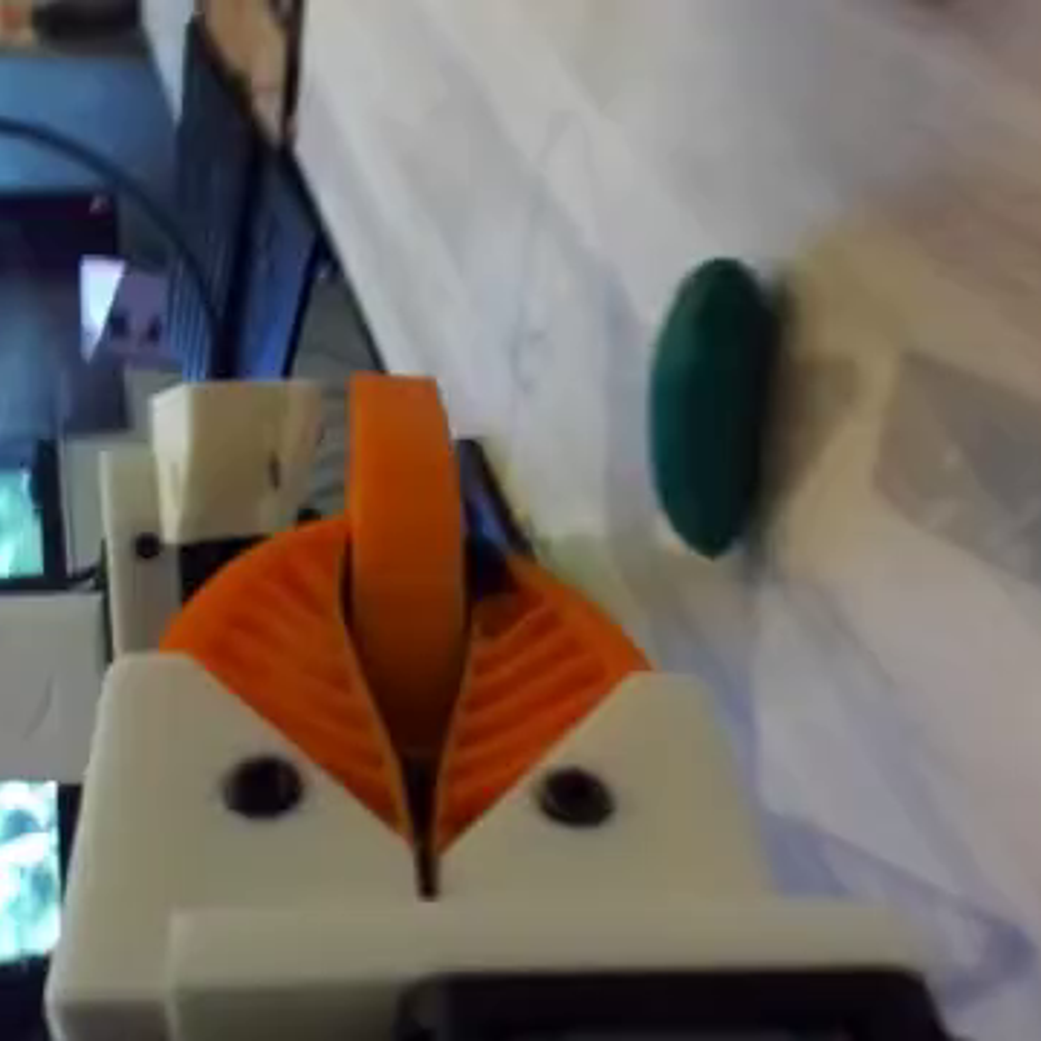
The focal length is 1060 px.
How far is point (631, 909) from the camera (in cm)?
11.3
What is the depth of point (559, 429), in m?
0.460
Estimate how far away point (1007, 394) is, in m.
0.238
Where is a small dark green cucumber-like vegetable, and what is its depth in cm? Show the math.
Position in the image: (712, 406)
Opposite edges: (698, 553), (723, 259)
Span in pixels = sqrt((723 - 698)**2 + (553 - 259)**2) = 295 px
Physical span ~ 8.9 cm
Depth = focal length * physical span / span in pixels = 1060 * 8.9 / 295 = 32.0 cm
